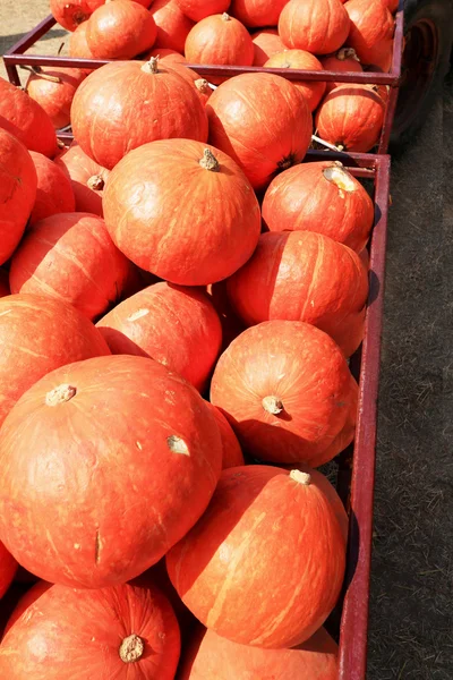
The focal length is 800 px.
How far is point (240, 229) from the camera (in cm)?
158.0
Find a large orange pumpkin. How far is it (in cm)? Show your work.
Position in the image: (259, 560)
Edge pixels: (234, 642), (291, 472)
Span in pixels = sqrt((291 - 234)^2 + (642 - 472)^2) = 179 px
True span ≈ 27.0 cm
Depth = focal length * true span / span in pixels = 800 * 27.0 / 179 = 120.7 cm
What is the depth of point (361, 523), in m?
1.312
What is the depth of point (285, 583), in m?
1.186
